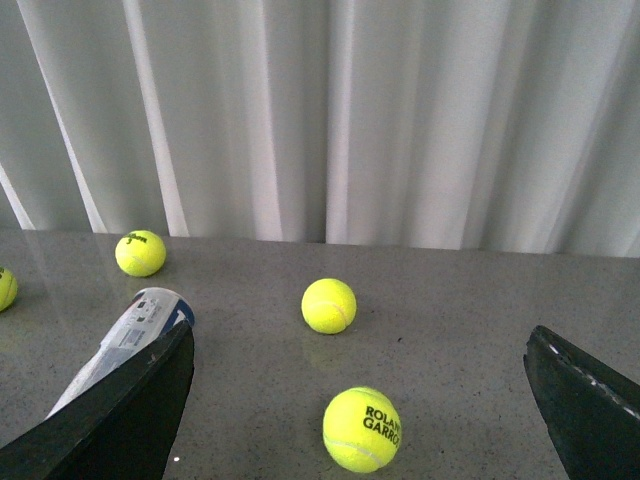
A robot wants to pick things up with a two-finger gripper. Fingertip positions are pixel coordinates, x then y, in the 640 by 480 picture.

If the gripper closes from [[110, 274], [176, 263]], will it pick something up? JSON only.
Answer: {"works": false, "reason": "misses"}

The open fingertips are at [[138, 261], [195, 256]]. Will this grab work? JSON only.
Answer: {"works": false, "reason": "finger_hits_object"}

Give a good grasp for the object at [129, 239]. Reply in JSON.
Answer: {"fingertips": [[112, 256], [169, 254]]}

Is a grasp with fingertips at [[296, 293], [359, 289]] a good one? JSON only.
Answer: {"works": false, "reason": "slips"}

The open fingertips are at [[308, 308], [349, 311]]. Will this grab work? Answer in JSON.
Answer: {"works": false, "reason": "too_narrow"}

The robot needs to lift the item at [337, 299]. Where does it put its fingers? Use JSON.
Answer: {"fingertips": [[296, 306], [362, 312]]}

